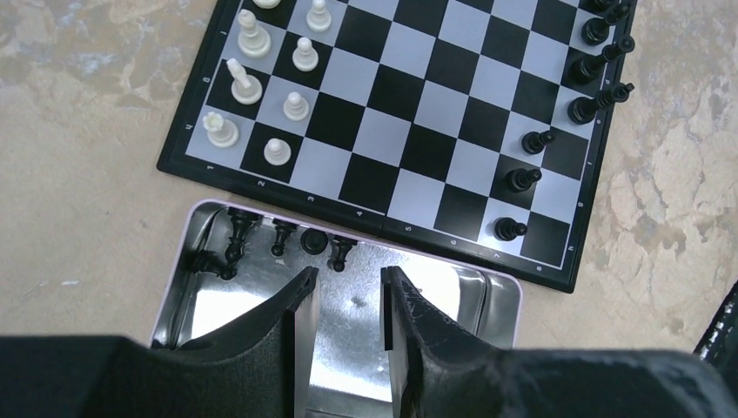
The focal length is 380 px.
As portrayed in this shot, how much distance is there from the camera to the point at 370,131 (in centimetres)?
24.2

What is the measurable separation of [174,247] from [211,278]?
1.21 inches

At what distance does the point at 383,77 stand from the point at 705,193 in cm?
27.6

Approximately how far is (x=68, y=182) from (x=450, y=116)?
24.5 centimetres

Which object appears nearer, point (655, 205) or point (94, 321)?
point (94, 321)

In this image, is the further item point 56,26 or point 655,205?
point 655,205

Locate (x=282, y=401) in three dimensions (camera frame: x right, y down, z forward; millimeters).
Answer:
(-20, 40, 80)

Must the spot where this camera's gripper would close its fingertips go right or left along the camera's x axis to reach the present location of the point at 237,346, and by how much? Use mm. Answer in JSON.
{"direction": "left", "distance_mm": 19}

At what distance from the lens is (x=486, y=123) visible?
0.255 m

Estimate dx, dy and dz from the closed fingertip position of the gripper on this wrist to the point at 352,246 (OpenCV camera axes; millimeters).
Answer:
(-7, -3, 97)

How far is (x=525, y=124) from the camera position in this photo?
10.24 inches

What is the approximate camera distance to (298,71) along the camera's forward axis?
0.238 metres

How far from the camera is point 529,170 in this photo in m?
0.253

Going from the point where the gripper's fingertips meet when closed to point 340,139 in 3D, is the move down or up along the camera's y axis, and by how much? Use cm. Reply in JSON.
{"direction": "up", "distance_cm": 7.1}

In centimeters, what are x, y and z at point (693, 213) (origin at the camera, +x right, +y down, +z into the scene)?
(25.4, 0.1, 29.5)

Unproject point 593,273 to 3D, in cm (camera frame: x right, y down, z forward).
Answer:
(16.3, 4.6, 27.7)

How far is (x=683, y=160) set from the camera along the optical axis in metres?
0.297

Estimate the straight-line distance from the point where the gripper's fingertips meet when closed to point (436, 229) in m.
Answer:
0.108

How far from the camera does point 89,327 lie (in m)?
0.223

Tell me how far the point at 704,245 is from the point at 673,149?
0.080 m

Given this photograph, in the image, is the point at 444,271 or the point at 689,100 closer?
the point at 444,271

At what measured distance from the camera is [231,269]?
0.230 m

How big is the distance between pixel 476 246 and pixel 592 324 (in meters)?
0.114

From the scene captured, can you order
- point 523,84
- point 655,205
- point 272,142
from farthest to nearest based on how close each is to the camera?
1. point 655,205
2. point 523,84
3. point 272,142

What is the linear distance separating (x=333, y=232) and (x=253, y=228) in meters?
0.053

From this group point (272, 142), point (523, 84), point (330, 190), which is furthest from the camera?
point (523, 84)

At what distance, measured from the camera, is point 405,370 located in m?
0.071
